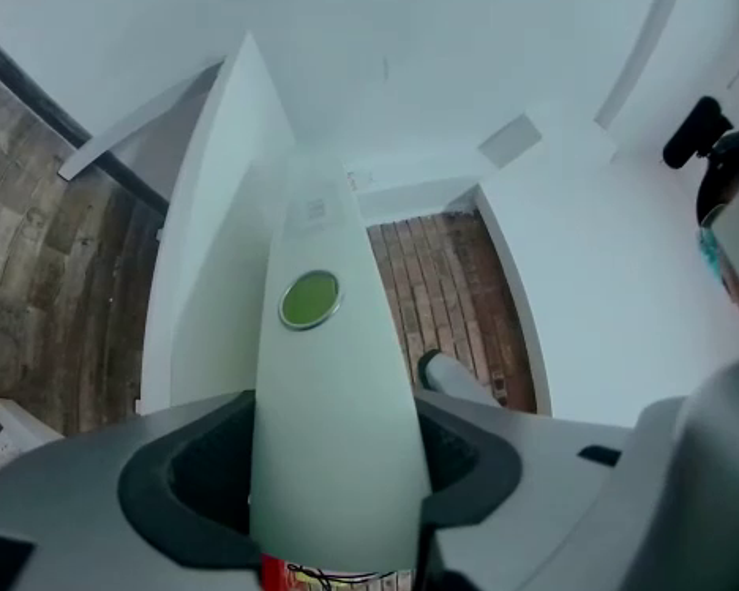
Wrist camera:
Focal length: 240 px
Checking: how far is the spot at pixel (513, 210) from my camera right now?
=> That's 87.3 cm.
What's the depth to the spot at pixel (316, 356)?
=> About 9.0 cm.
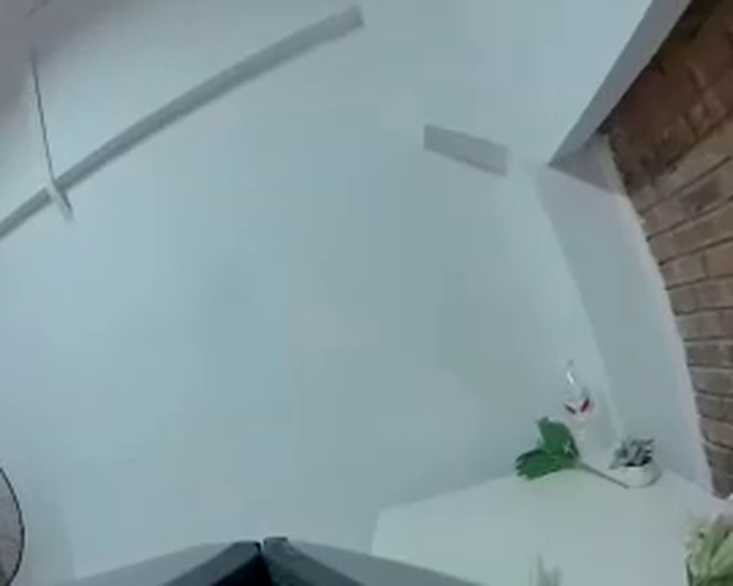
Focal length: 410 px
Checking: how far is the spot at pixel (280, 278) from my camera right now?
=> That's 117.4 cm.
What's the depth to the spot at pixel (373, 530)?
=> About 105.4 cm.
